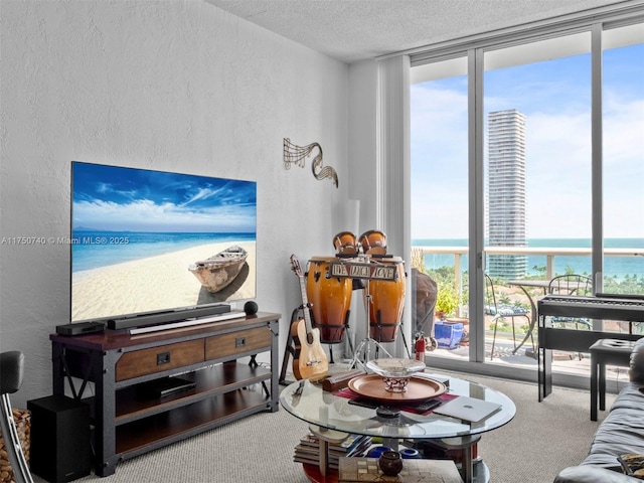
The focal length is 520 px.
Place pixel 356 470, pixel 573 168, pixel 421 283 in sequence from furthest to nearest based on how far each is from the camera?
pixel 421 283 → pixel 573 168 → pixel 356 470

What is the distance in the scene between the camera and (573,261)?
4.02 m

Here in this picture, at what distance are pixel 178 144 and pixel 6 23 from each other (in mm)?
1132

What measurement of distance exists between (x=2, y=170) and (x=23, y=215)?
0.24 m

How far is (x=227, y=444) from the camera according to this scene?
2787mm

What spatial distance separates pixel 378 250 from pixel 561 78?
1962 mm

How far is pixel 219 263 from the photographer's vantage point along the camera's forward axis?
3389 mm

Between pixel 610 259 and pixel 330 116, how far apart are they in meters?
2.60

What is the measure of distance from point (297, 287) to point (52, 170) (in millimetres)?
2174

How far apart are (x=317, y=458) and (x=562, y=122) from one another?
3245 millimetres

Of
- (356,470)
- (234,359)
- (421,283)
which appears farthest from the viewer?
(421,283)

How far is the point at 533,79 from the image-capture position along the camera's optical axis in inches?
166

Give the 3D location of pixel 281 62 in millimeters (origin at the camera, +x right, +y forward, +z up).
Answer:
(-332, 4246, 1454)

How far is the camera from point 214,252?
3.36 meters

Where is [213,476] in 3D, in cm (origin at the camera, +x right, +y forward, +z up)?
(-50, 240, -108)

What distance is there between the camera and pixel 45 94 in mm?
2713

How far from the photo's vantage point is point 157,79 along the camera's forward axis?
10.7ft

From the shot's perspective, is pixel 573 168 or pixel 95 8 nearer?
pixel 95 8

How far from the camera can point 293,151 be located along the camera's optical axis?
4.36 meters

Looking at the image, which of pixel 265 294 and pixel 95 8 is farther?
pixel 265 294

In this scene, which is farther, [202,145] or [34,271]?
[202,145]

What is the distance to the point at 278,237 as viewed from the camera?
420 cm

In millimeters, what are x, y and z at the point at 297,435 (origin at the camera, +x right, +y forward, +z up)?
(-137, 2908, -1080)
